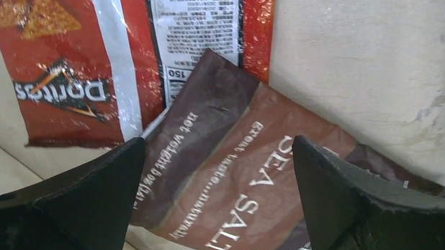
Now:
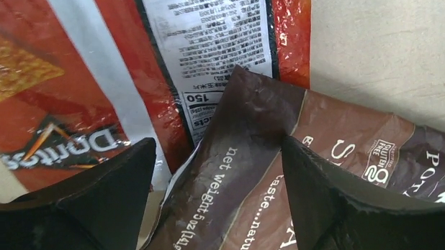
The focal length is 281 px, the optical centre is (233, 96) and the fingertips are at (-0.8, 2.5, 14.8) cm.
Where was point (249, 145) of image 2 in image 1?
[207, 114]
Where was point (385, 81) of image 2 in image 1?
[336, 98]
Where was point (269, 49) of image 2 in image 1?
[237, 44]
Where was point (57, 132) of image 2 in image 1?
[63, 74]
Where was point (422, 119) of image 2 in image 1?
[366, 140]
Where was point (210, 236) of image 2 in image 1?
[163, 197]
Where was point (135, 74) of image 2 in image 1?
[132, 40]
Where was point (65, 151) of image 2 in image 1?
[65, 93]
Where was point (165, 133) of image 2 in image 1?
[145, 99]
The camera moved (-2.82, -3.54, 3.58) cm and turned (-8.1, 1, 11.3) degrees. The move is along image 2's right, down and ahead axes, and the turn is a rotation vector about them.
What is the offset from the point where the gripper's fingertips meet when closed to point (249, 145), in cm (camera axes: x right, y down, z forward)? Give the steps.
Match in image 1: (207, 114)
Lens distortion: small
With the camera's turn undone = (207, 114) rotated by (8.1, -1, -11.3) degrees = (202, 80)
Disparity in y = 80 - 145 = -65 px
Pixels from centre = 80 - 96 = -16 px
Depth = (focal length × move down - pixels from centre × move ahead) / disparity = (281 × (-3.54) - (-16) × 3.58) / (-65) = (-994.74 - (-57.28)) / (-65) = -937.46 / (-65) = 14.4 cm
Right of the camera = (x - centre x) × depth / focal length = (249 - 233) × 14.4 / 281 = 0.8 cm
Down from the camera = (y - centre y) × depth / focal length = (145 - 96) × 14.4 / 281 = 2.5 cm
From the fingertips = (right, down, depth) - fingertips = (0.8, 2.5, 14.4) - (-0.8, 2.5, 14.8) = (1.6, 0.0, -0.4) cm
Would closing now pinch that exact spot? yes
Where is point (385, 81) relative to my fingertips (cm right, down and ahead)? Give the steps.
Match in image 1: (336, 98)
Lens distortion: small
With the camera's turn undone = (336, 98) rotated by (8.1, -1, -11.3) degrees = (326, 38)
Disparity in x = 326 - 385 = -59 px
Pixels from centre = 326 - 233 = 93 px
Depth = (focal length × move right - pixels from centre × move ahead) / disparity = (281 × (-2.82) - 93 × 3.58) / (-59) = (-792.42 - 332.94) / (-59) = -1125.36 / (-59) = 19.1 cm
Right of the camera = (x - centre x) × depth / focal length = (385 - 233) × 19.1 / 281 = 10.3 cm
Down from the camera = (y - centre y) × depth / focal length = (81 - 96) × 19.1 / 281 = -1.0 cm
From the fingertips = (right, down, depth) - fingertips = (10.3, -1.0, 19.1) - (-0.8, 2.5, 14.8) = (11.1, -3.5, 4.3) cm
Would closing now pinch that exact spot? no
